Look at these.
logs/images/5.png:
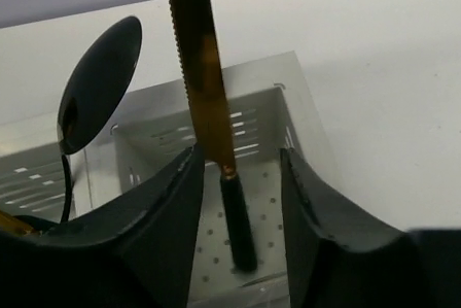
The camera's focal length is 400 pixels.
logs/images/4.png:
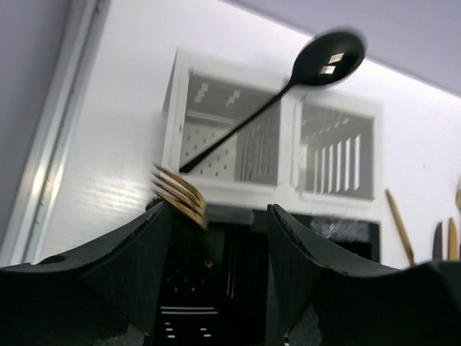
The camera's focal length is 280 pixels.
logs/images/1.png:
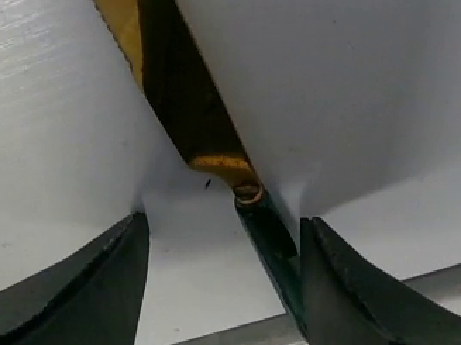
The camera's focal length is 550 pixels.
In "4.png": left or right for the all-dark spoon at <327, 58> right
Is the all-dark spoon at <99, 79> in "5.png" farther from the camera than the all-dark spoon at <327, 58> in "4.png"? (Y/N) N.
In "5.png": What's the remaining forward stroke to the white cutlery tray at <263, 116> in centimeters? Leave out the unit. 3.8
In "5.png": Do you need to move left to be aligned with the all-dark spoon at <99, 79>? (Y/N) Y.
